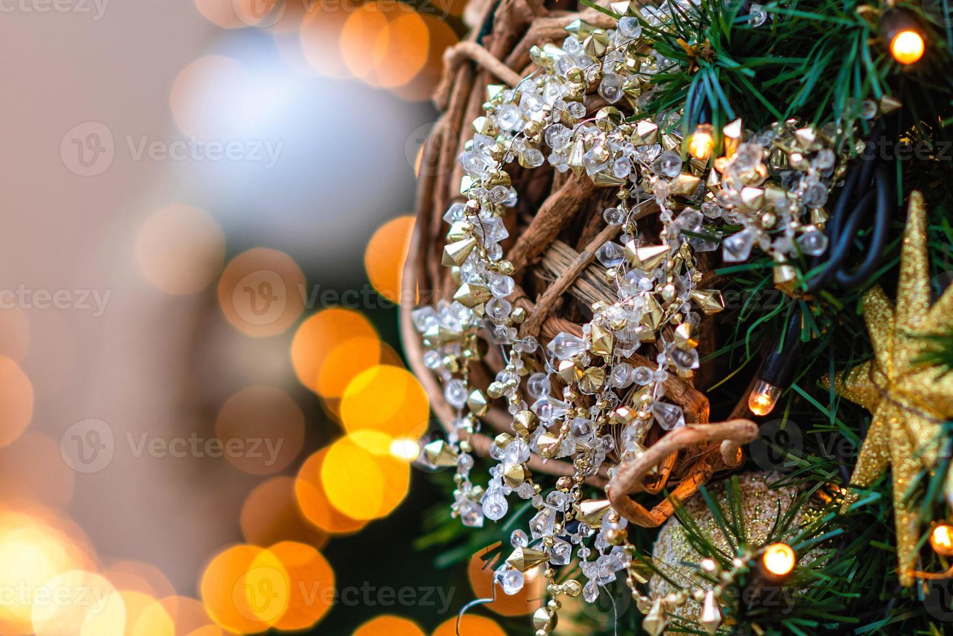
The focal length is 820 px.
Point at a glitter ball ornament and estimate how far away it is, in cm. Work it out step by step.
Location: (709, 527)
Opposite edges: (652, 598), (791, 485)
Span in the image = √((791 - 652)² + (598 - 485)²) = 179 px
Actual span ≈ 7.5 cm
Distance from the camera = focal length · actual span / span in the image = 820 · 7.5 / 179 = 34.4 cm
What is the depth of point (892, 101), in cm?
30.6
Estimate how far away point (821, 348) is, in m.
0.325
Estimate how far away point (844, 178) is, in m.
0.319
